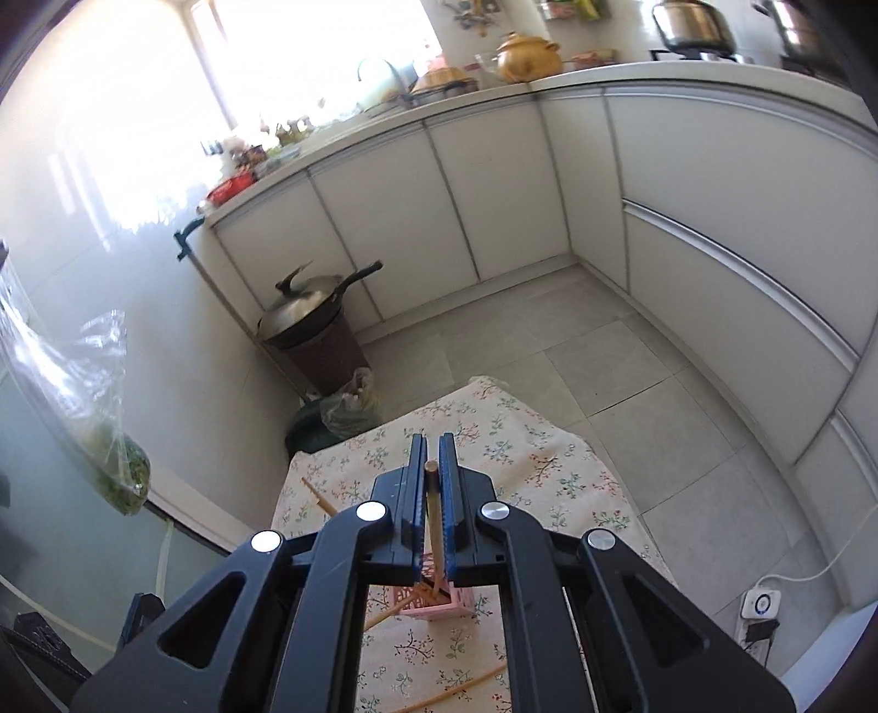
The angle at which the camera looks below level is 39 degrees.
